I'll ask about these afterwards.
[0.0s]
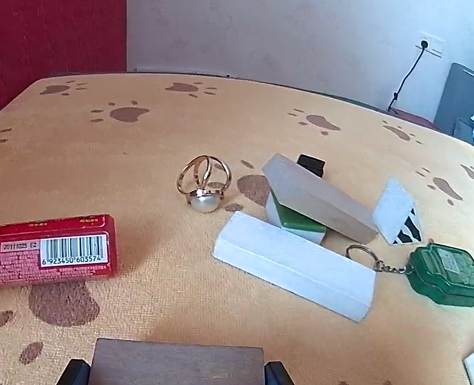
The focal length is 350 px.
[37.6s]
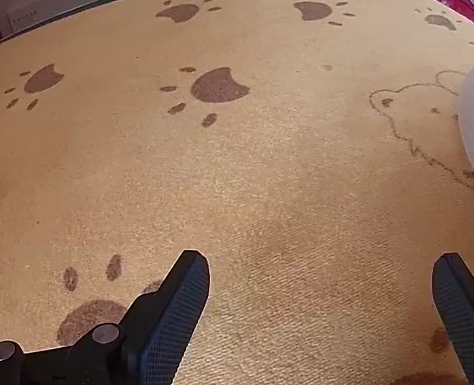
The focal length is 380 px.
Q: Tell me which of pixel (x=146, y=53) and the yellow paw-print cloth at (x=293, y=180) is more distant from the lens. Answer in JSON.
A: {"value": "pixel (x=146, y=53)"}
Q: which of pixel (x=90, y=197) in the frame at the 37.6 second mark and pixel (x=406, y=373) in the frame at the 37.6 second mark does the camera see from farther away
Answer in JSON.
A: {"value": "pixel (x=90, y=197) in the frame at the 37.6 second mark"}
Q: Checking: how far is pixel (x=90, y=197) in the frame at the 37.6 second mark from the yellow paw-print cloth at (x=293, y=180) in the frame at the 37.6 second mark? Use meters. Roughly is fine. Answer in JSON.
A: {"value_m": 0.12}
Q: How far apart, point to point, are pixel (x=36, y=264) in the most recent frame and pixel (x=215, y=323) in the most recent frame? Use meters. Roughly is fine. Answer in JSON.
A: {"value_m": 0.10}
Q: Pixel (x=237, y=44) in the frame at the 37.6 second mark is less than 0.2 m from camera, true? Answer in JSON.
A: {"value": false}
